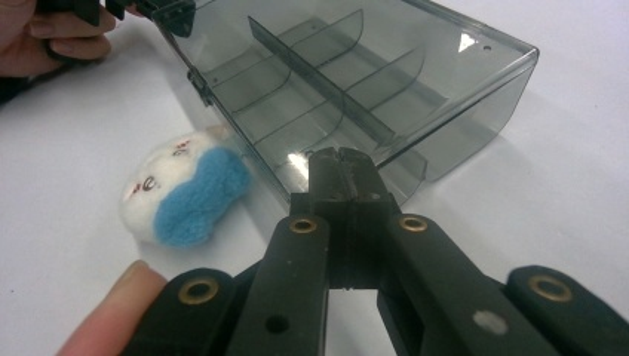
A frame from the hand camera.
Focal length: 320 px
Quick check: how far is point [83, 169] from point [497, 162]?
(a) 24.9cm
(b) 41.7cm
a
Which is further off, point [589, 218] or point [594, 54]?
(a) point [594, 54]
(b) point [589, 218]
a
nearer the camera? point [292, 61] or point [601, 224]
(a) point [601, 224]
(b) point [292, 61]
a
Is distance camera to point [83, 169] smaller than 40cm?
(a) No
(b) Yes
b
